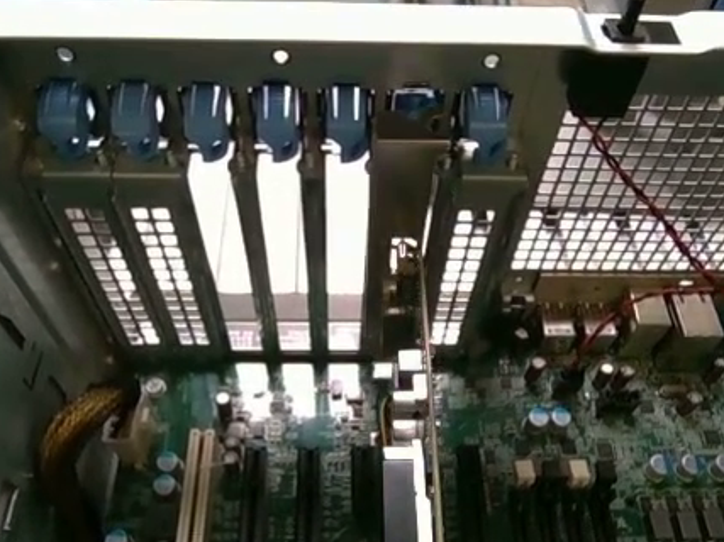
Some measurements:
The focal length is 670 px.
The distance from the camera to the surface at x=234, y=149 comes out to 0.20 metres.
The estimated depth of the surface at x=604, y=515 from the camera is 0.24 metres.
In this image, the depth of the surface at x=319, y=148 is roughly 0.20 metres.
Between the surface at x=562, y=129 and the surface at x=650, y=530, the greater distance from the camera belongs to the surface at x=650, y=530.
